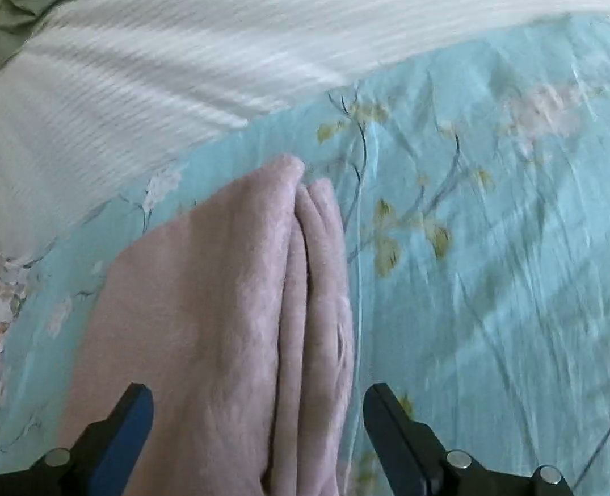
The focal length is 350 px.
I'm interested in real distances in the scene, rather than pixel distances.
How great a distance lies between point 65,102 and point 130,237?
0.209 m

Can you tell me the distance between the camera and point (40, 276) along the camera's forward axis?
515 millimetres

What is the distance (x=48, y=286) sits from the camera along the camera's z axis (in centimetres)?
47.0

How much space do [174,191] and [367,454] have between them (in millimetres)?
348

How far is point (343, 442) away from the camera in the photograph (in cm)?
14.7

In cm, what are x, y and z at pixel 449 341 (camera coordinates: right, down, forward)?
(6.9, 4.1, 15.1)

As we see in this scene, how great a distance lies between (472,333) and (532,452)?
6.3 cm

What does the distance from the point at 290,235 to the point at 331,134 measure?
146 millimetres

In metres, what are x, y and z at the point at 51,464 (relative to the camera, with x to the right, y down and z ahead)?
(-0.059, 0.050, 0.054)

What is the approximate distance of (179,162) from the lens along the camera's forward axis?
0.410m

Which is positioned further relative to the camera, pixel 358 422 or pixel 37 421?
pixel 37 421

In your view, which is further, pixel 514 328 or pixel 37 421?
pixel 37 421

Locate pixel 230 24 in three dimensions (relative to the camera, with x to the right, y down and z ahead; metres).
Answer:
(-0.069, -0.243, 0.313)

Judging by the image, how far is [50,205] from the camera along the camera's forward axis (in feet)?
1.543

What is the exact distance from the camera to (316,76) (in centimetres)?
35.2

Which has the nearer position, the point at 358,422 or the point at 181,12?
the point at 358,422

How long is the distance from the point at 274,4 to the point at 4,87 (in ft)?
1.220

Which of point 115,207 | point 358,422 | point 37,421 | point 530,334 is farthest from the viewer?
point 115,207

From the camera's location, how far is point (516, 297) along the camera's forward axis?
0.143 metres

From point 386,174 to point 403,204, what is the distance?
32 mm

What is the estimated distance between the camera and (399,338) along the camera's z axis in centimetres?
16.7

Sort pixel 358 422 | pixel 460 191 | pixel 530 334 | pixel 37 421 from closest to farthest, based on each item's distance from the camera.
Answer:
pixel 530 334 < pixel 358 422 < pixel 460 191 < pixel 37 421

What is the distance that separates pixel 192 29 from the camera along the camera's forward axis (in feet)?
1.030
